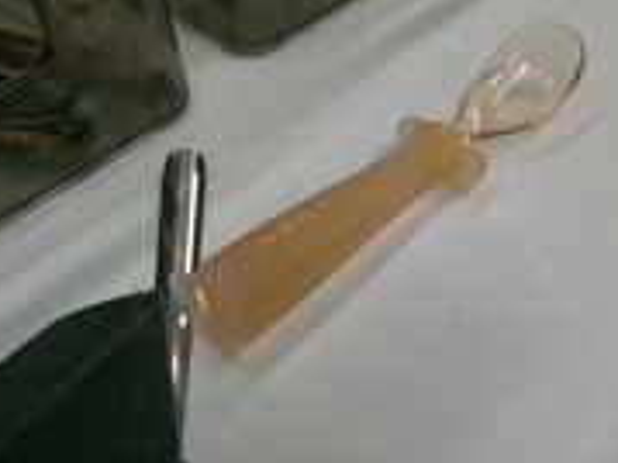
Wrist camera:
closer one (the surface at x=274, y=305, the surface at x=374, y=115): surface at x=274, y=305
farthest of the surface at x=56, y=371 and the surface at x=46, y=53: surface at x=46, y=53
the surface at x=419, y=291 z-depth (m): 0.171
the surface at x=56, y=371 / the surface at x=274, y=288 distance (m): 0.086
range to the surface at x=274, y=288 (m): 0.160
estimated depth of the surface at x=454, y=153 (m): 0.187
